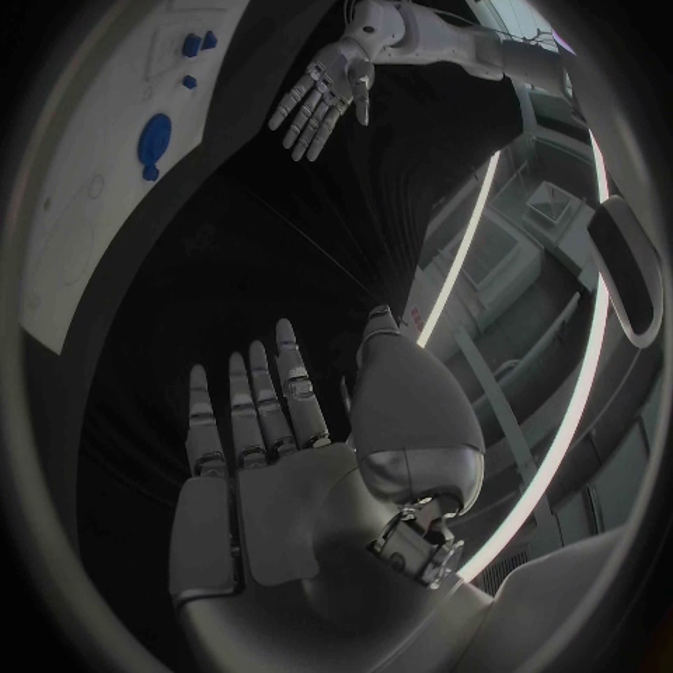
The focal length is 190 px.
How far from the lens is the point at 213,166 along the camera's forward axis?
376mm

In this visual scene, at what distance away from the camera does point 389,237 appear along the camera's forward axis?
0.99m
